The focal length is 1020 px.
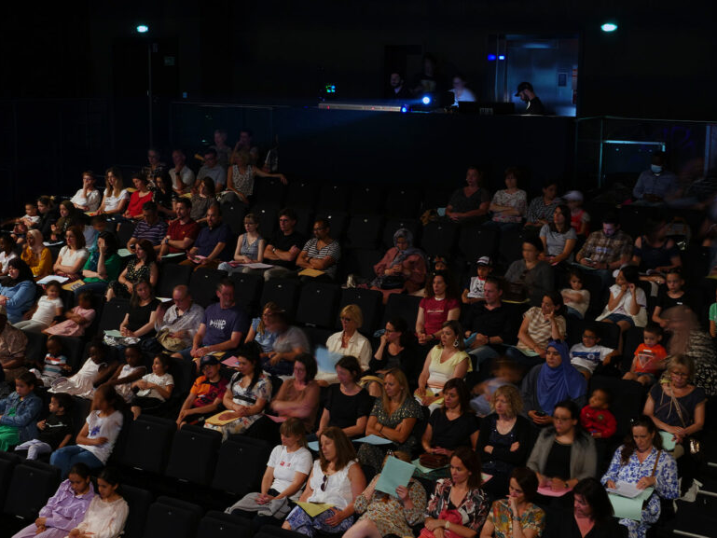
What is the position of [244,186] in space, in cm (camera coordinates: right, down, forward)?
(-134, -98, 1202)

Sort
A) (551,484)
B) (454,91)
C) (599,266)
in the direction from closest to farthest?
(551,484)
(599,266)
(454,91)

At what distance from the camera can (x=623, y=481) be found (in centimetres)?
636

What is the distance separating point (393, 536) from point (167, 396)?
2672 millimetres

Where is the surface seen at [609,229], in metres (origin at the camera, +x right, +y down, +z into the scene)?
(2.25, -0.35, 9.18)

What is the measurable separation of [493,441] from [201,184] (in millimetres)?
5779

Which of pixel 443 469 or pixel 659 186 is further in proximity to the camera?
pixel 659 186

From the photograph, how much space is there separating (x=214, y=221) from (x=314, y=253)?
49.5 inches

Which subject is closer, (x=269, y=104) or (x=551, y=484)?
(x=551, y=484)

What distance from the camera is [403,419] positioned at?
709cm

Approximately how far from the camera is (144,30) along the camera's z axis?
15.2m

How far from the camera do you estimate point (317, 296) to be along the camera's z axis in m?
9.18

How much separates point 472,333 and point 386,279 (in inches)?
52.9

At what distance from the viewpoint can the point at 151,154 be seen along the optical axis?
1246 centimetres

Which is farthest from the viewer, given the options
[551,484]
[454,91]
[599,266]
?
[454,91]

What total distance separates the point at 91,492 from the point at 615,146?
677 centimetres

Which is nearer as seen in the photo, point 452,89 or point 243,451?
point 243,451

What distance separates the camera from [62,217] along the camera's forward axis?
11.5 m

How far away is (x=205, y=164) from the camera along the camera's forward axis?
12.2 metres

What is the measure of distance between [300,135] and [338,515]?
22.7 feet

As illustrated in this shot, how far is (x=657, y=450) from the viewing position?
6362 mm

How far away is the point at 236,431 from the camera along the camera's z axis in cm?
758

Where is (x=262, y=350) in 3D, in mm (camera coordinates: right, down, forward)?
(-808, 682, 8577)
